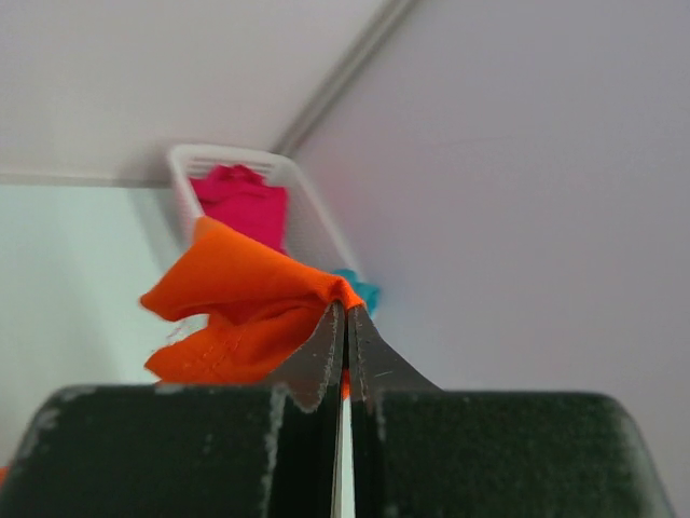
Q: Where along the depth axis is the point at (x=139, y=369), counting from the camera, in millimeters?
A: 513 millimeters.
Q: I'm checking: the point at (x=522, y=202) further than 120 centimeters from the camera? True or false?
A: False.
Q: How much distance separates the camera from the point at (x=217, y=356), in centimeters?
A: 16.3 centimeters.
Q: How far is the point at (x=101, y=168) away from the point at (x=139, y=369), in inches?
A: 12.1 inches.
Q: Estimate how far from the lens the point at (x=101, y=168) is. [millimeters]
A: 618 millimeters.
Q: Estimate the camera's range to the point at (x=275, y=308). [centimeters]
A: 16.0 centimeters.
